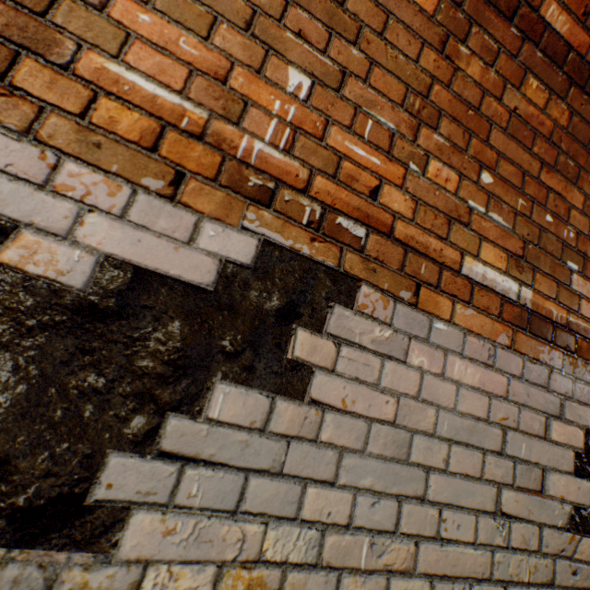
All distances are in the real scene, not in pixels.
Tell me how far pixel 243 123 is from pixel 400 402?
0.93 meters

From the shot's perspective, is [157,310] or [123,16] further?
[123,16]

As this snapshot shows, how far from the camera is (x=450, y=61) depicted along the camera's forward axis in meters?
1.10

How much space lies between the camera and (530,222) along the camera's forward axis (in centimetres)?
123

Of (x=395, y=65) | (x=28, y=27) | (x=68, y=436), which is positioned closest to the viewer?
(x=68, y=436)

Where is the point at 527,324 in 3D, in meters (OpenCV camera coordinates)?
(0.92, 0.11, 1.16)

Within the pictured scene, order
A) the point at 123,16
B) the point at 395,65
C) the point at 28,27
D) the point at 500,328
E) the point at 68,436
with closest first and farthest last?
the point at 68,436 < the point at 28,27 < the point at 123,16 < the point at 395,65 < the point at 500,328

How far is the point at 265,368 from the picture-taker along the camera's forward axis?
75 centimetres

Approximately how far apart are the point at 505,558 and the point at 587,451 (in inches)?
23.1

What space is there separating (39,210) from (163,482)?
627 mm

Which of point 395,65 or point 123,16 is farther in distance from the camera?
point 395,65

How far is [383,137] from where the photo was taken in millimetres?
992

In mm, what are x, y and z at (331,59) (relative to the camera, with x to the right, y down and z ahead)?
(116, -749, 938)

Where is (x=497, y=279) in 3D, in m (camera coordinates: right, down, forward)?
(0.77, -0.06, 1.12)

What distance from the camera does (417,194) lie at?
3.36 ft

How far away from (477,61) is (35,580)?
6.29 feet

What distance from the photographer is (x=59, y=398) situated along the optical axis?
1.93 ft

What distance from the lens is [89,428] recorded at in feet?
1.97

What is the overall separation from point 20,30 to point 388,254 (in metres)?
1.06

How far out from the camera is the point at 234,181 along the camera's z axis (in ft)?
2.60

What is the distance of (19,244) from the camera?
0.58m

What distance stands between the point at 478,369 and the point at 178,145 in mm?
1173
